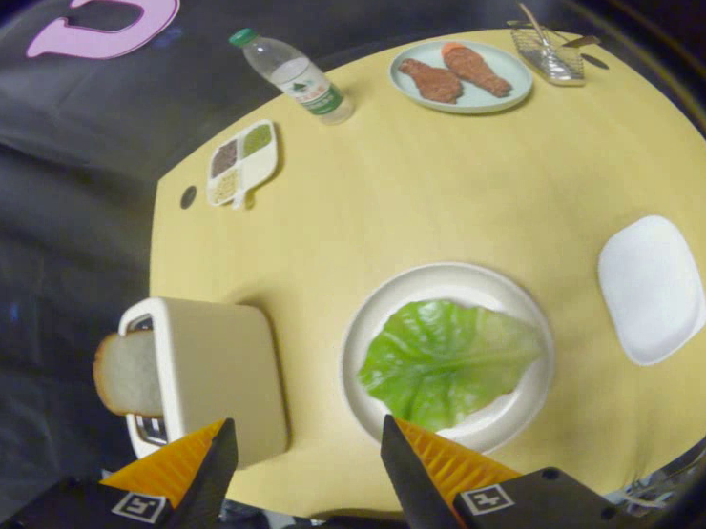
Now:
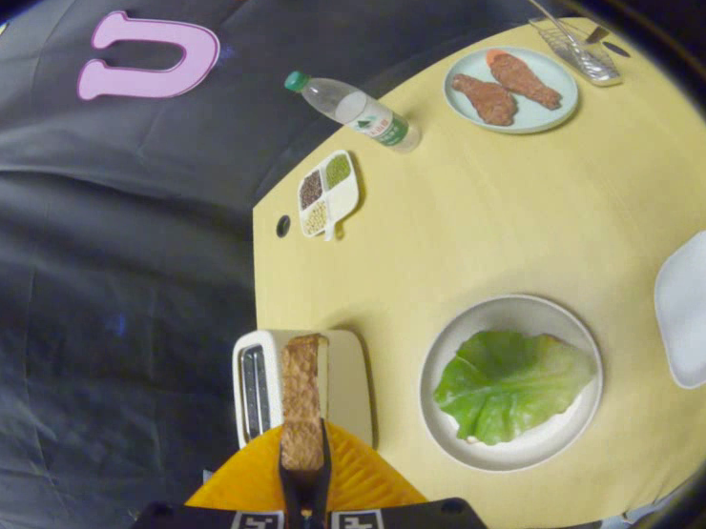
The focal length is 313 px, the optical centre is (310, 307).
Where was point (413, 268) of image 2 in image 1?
[330, 238]
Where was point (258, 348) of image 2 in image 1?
[148, 319]
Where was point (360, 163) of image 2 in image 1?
[282, 132]
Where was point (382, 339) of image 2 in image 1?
[292, 317]
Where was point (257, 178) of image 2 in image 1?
[168, 149]
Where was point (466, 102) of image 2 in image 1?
[409, 82]
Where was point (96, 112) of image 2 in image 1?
[33, 71]
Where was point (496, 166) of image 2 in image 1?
[433, 141]
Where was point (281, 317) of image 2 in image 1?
[178, 292]
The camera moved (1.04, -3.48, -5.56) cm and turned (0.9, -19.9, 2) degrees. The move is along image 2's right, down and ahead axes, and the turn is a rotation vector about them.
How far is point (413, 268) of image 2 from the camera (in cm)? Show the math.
Match in image 1: (330, 238)
Lens distortion: too large to triangulate
Depth by eye ≈ 40.8 cm
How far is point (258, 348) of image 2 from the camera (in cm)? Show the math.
Match in image 1: (148, 319)
Lens distortion: too large to triangulate
Depth by eye ≈ 38.2 cm
